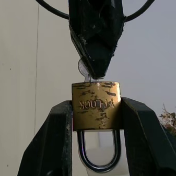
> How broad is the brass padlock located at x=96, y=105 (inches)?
0.9 in
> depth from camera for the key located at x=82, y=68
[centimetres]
10.7 cm
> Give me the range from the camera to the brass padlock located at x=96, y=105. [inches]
3.7 in
